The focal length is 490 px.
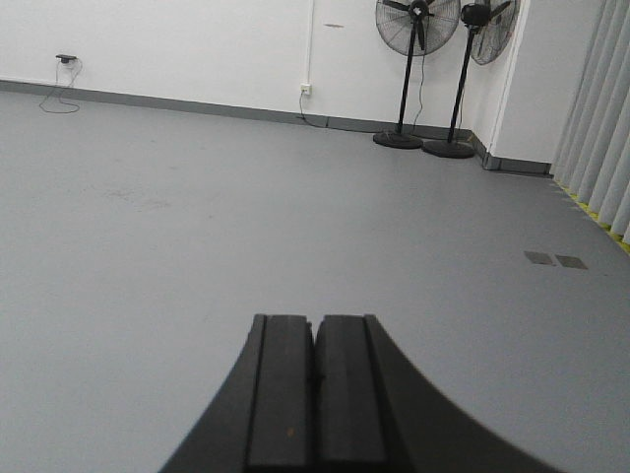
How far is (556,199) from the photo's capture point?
3025mm

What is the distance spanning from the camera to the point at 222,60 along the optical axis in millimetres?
4203

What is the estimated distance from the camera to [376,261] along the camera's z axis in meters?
2.127

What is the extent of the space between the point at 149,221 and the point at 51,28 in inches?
118.10

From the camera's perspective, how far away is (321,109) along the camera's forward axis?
4253 millimetres

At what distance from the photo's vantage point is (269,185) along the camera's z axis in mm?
2879

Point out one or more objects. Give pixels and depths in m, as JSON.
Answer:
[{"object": "fans", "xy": [418, 23], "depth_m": 3.798}]

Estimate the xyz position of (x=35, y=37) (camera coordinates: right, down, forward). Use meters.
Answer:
(-2.466, -1.616, 4.344)

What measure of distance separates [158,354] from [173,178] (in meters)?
1.556

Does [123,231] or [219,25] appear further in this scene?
[219,25]

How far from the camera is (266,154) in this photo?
3.441m

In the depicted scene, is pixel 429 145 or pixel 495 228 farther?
pixel 429 145

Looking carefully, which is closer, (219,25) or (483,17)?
(483,17)

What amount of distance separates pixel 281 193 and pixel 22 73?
3.247 metres

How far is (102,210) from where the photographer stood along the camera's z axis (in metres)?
2.394

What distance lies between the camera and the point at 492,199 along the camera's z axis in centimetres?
294.3

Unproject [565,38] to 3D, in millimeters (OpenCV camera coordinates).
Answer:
(1569, -1142, 3094)

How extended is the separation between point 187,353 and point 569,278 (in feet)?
5.314
